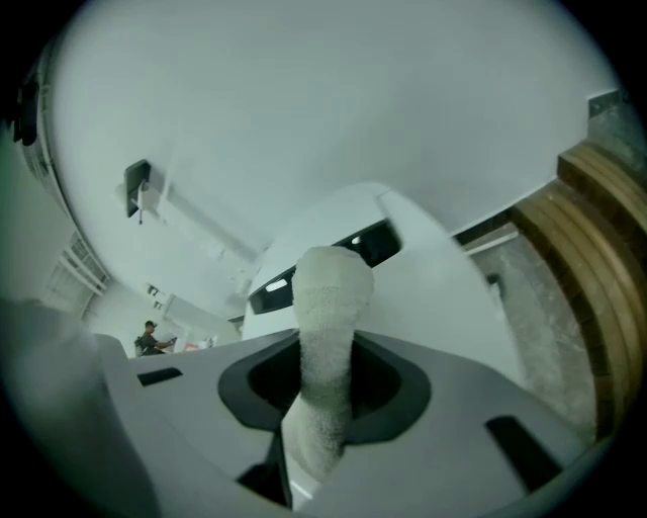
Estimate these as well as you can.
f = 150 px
Input: What distance is the lid near (404, 272) from the camera at? Use mm.
Output: About 141 millimetres
Input: Under 200 millimetres from the camera, the cloth near (327, 344)?
Output: Yes
Input: Give me the range from the camera to pixel (210, 207). Use mm.
Output: About 467 millimetres
